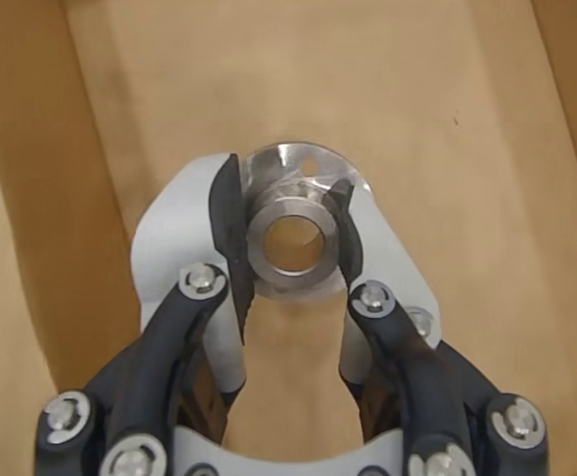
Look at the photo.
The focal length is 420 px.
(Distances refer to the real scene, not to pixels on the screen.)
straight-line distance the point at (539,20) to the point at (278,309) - 17.5 centimeters
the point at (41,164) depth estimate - 13.1 centimeters
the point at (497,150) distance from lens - 18.4 centimeters
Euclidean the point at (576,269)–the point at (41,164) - 22.3 centimeters
